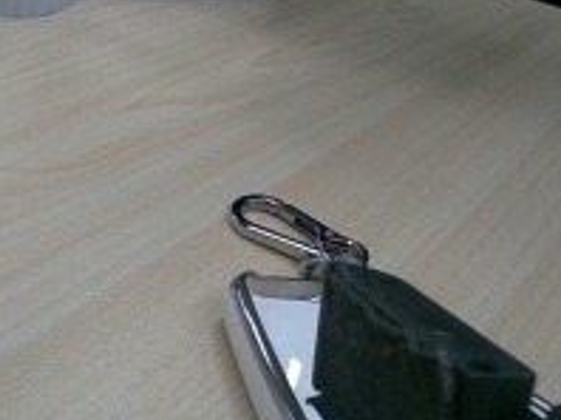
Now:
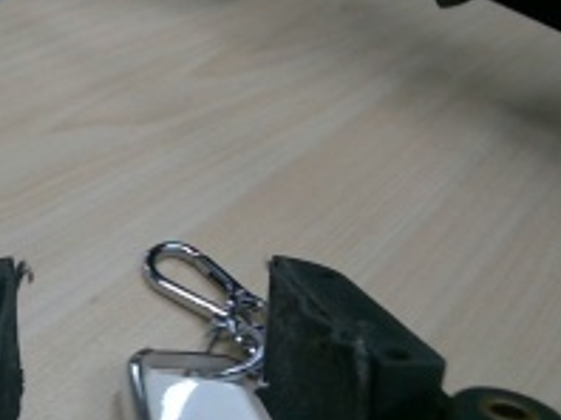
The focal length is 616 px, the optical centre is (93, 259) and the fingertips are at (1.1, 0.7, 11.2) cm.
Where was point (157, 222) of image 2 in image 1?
[236, 181]
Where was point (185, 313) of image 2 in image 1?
[276, 255]
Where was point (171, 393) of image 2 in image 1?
[277, 313]
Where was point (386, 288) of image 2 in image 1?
[473, 236]
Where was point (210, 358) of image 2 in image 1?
[310, 283]
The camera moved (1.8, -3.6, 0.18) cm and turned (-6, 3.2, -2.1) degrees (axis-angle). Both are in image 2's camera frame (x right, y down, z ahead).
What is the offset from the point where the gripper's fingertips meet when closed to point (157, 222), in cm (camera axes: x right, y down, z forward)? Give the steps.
In image 1: (236, 181)
Lens distortion: small
With the camera's turn undone = (236, 181) rotated by (6, -3.2, 2.1) degrees = (206, 120)
Shift in y = 120 − 222 = -102 px
Pixels from centre = 120 − 259 = -139 px
Depth = (focal length × move down − pixels from centre × move ahead) / shift = (616 × (-3.6) − (-139) × 0.18) / (-102) = (-2217.6 − (-25.02)) / (-102) = -2192.58 / (-102) = 21.5 cm
Right of the camera = (x − centre x) × depth / focal length = (157 − 93) × 21.5 / 616 = 2.2 cm
Down from the camera = (y − centre y) × depth / focal length = (222 − 259) × 21.5 / 616 = -1.3 cm
Offset = (right, down, depth) − fingertips = (2.2, -1.3, 21.5) − (1.1, 0.7, 11.2) = (1.1, -2.0, 10.3) cm
Between the fingers? no
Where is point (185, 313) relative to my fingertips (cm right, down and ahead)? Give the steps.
In image 1: (276, 255)
Lens distortion: small
With the camera's turn undone = (276, 255) rotated by (6, -3.2, 2.1) degrees = (241, 197)
Shift in y = 197 − 313 = -116 px
Pixels from centre = 197 − 259 = -62 px
Depth = (focal length × move down − pixels from centre × move ahead) / shift = (616 × (-3.6) − (-62) × 0.18) / (-116) = (-2217.6 − (-11.16)) / (-116) = -2206.44 / (-116) = 19.0 cm
Right of the camera = (x − centre x) × depth / focal length = (185 − 93) × 19.0 / 616 = 2.8 cm
Down from the camera = (y − centre y) × depth / focal length = (313 − 259) × 19.0 / 616 = 1.7 cm
Offset = (right, down, depth) − fingertips = (2.8, 1.7, 19.0) − (1.1, 0.7, 11.2) = (1.7, 1.0, 7.8) cm
Between the fingers? no
